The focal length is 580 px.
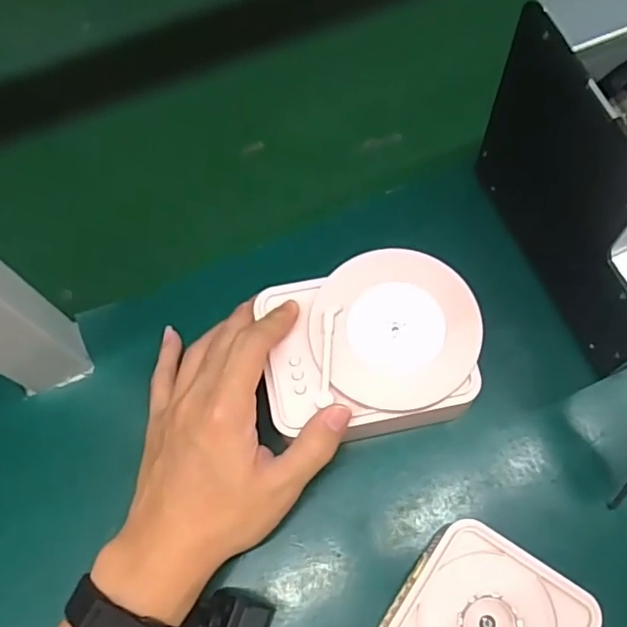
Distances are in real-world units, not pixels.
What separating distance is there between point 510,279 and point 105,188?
1.013 ft

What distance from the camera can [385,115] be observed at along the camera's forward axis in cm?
49.9

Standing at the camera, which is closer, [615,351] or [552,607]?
[552,607]

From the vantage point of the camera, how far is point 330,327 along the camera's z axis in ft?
1.15

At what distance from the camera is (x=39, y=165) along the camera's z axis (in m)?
0.48

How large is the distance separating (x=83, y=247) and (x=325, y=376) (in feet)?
0.75

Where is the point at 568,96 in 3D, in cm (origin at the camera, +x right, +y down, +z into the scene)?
(13.6, -11.4, 30.9)

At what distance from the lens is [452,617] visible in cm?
28.6

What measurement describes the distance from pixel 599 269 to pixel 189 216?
296 millimetres

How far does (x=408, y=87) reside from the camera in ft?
1.67

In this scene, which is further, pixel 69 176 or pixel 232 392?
pixel 69 176

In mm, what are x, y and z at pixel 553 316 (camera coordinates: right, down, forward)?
(168, 2, 391)

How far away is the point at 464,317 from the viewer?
346 mm

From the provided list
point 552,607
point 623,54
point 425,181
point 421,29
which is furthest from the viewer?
point 421,29

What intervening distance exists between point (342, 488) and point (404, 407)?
0.243 ft

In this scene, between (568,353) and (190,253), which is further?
(190,253)

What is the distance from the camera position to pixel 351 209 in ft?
1.47

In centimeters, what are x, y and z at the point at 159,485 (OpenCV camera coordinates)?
(-8.4, 9.7, 32.5)

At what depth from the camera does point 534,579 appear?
0.29m

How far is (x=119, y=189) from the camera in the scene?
18.71 inches

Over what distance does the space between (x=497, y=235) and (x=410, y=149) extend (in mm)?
105

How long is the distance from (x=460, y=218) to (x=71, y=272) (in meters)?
0.28

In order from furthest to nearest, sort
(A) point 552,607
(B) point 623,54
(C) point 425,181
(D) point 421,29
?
(D) point 421,29 → (C) point 425,181 → (B) point 623,54 → (A) point 552,607
